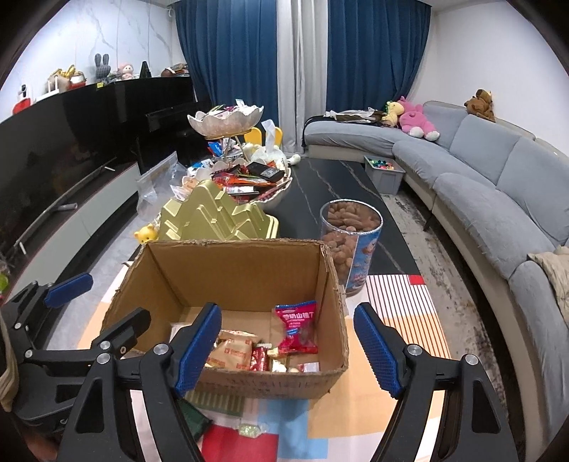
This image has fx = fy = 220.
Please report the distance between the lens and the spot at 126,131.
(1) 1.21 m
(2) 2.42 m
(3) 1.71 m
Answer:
1
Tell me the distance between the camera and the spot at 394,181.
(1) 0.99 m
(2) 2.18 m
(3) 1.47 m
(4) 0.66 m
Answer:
3
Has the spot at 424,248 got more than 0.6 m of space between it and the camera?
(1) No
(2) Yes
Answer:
2
